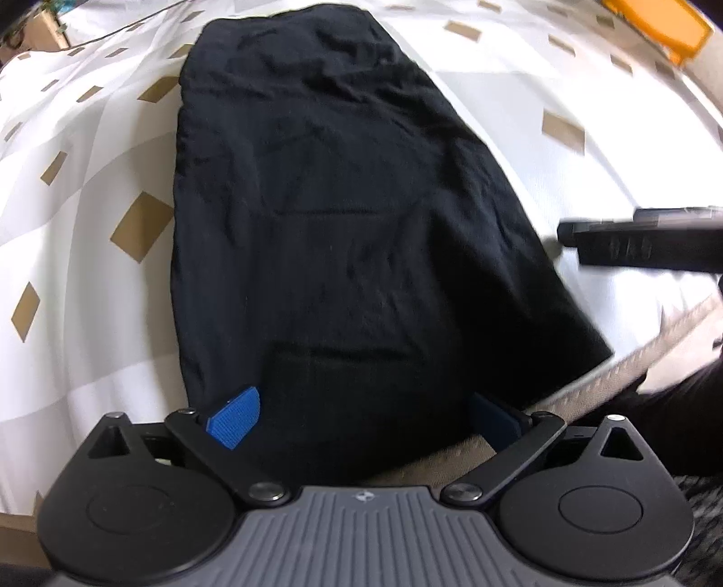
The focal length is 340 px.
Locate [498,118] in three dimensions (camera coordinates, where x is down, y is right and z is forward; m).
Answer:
(-0.158, 0.109, 0.223)

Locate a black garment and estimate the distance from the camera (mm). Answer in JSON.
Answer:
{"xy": [344, 217], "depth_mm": 181}

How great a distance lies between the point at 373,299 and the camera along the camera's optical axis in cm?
16.5

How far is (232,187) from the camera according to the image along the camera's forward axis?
0.180 m

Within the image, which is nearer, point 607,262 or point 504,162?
point 607,262

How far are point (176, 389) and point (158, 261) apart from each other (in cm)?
7.9

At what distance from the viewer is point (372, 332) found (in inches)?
6.30

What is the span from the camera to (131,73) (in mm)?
317

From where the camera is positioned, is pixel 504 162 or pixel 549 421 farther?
pixel 504 162

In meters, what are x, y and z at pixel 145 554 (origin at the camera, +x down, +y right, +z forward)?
(0.040, -0.036, 0.037)

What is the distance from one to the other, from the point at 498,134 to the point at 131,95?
36.9 cm

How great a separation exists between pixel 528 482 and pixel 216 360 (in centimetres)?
14.2

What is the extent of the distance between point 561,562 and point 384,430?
0.373 feet

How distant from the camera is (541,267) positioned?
6.77 inches

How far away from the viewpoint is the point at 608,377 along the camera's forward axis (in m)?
0.160

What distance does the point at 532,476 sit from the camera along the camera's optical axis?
0.062 meters

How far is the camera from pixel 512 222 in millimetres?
181

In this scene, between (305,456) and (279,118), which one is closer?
(305,456)
